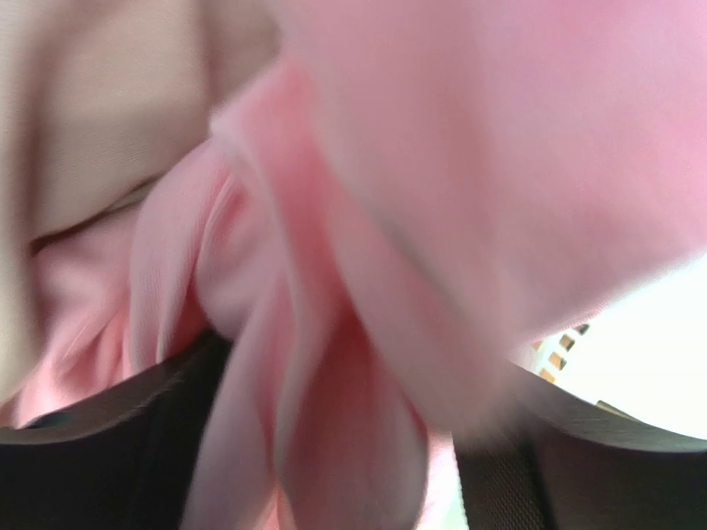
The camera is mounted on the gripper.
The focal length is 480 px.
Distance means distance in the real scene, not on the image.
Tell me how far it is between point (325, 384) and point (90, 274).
8.0 centimeters

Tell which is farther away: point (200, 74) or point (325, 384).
point (200, 74)

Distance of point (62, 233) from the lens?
14.1 centimeters

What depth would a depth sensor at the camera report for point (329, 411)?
11.2 centimeters

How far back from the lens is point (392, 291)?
11.4 centimeters

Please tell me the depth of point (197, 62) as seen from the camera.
13.2 centimeters

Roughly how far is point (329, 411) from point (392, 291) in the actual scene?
3.2 centimeters

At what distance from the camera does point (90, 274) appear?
13.9 centimeters

